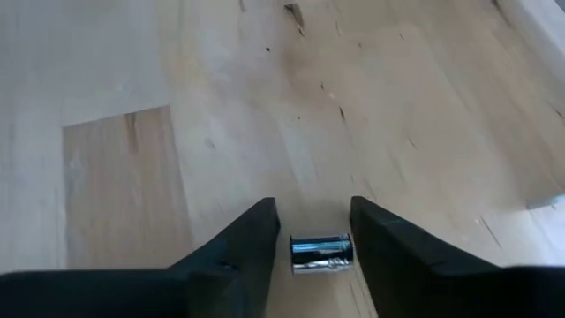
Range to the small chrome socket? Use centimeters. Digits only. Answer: 9.4
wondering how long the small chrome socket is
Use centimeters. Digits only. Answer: 2.1
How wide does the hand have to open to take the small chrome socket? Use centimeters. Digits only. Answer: 1.1
